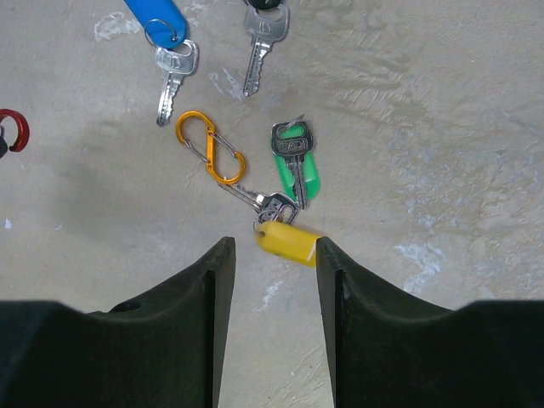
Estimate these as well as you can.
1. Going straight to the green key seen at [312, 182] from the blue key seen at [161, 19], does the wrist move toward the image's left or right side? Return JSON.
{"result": "right"}
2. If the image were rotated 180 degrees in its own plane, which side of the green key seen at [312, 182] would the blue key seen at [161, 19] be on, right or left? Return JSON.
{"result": "right"}
